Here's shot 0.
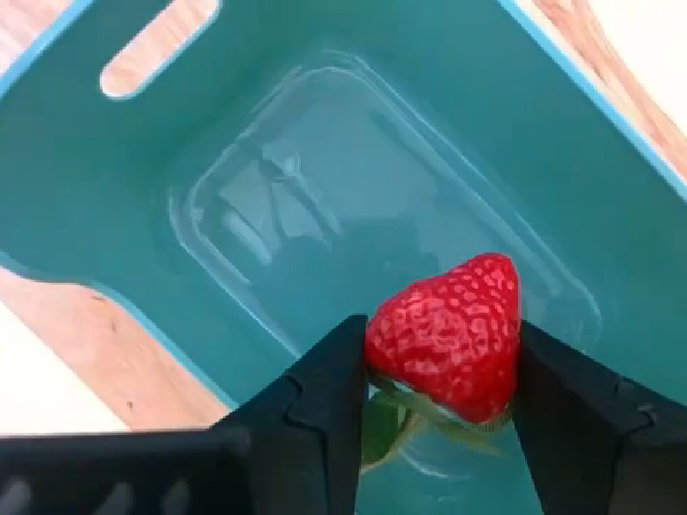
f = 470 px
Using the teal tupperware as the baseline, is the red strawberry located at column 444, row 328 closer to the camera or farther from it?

closer

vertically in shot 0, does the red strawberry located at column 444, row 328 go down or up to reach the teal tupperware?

up

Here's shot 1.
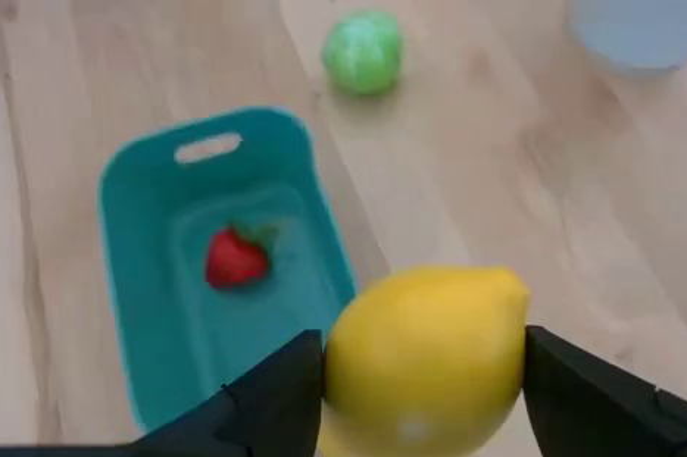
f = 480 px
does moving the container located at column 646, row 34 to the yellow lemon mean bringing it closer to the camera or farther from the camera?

closer

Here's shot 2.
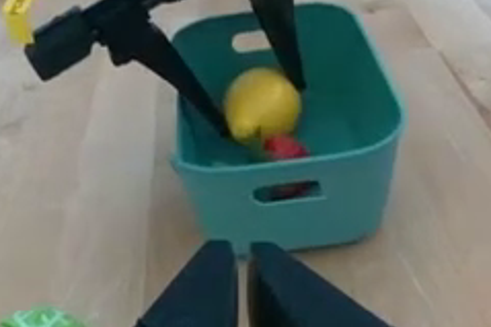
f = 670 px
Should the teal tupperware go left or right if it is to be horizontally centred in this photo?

left

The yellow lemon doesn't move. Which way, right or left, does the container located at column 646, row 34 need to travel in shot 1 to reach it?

left

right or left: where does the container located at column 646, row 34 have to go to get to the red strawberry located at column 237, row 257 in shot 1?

left

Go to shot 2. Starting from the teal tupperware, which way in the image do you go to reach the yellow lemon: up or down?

up

